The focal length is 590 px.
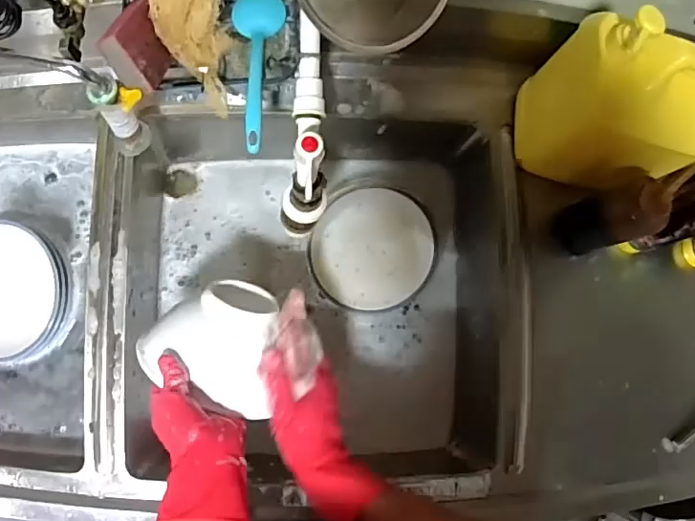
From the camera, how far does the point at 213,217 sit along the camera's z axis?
892mm

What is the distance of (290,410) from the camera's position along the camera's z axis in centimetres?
55.3

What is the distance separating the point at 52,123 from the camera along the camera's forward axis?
0.714m

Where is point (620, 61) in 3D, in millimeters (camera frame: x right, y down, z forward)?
(261, -184, 489)

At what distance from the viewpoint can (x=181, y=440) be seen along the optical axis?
0.495m

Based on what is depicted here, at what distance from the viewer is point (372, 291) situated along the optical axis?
0.909 m

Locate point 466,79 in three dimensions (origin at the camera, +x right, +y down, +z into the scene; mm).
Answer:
(164, -241, 752)

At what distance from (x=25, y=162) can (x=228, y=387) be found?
1.620ft

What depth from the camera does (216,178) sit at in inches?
35.59

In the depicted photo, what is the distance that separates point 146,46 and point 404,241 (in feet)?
1.759

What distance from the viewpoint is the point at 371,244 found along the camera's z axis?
923mm

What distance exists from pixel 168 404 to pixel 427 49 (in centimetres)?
53.8

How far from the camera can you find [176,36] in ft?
1.790

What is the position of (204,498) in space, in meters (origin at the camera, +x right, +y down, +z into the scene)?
(-0.118, 0.203, 0.461)

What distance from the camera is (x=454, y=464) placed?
33.08 inches
